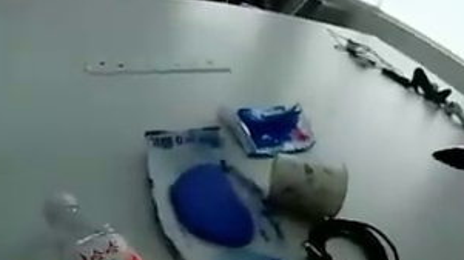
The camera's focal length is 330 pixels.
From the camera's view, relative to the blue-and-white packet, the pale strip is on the left.
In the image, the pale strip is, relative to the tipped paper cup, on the left.
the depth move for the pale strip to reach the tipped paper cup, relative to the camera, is closer
